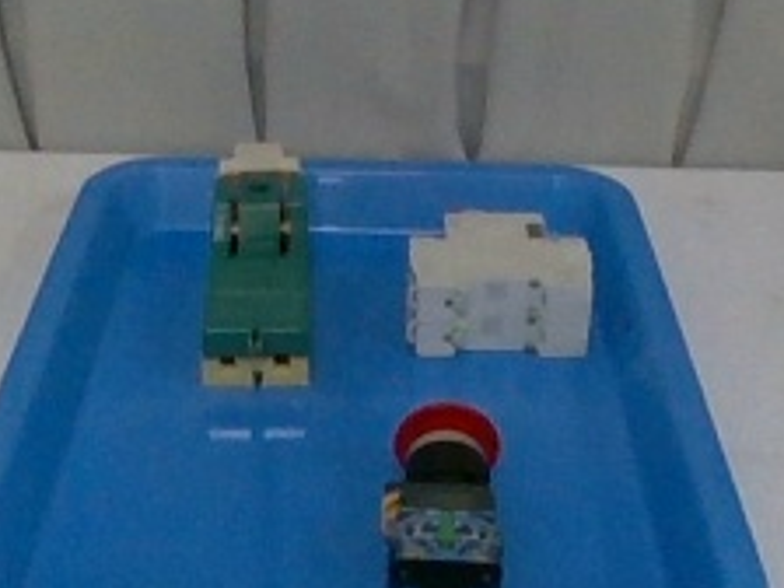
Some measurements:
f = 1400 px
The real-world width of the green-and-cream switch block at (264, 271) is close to 0.041 metres.
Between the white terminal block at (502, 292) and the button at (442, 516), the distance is 0.144 metres.
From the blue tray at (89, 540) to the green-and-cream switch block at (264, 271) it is 0.147 metres.
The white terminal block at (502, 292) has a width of 0.073 metres.
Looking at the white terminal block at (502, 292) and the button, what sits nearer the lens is the button.
